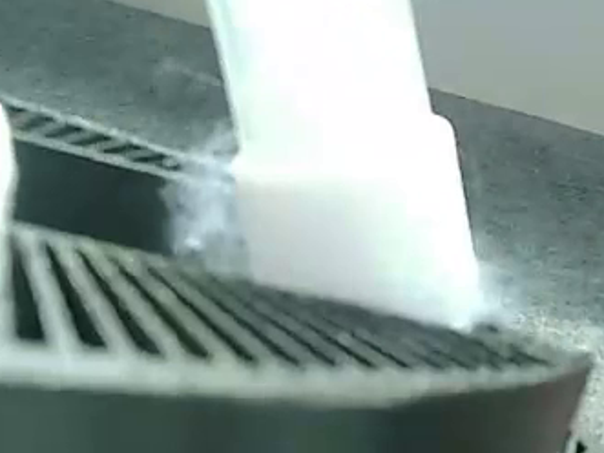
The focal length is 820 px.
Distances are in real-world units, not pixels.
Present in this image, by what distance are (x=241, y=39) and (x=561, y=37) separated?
1.327ft

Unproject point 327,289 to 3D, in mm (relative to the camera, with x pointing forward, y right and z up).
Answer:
(75, 2, -6)

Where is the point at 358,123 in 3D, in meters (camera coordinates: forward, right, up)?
(0.072, 0.005, 0.009)

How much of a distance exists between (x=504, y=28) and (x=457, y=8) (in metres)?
0.029

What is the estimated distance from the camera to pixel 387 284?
0.074 metres

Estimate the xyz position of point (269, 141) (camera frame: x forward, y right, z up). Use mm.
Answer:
(73, -3, 7)

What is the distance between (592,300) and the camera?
0.335 metres

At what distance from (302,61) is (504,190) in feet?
1.131

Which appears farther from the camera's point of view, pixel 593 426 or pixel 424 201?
pixel 593 426

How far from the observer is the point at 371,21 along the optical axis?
0.071 meters

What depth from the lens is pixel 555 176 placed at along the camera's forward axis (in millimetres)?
415

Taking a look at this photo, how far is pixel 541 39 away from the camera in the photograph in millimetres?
445

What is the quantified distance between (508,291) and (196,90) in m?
0.215

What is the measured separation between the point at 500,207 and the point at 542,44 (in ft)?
0.373

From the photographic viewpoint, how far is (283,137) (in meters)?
0.073

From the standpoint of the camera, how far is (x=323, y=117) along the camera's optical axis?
7.2 cm

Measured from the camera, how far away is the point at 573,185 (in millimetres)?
408

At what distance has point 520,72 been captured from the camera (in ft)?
1.505
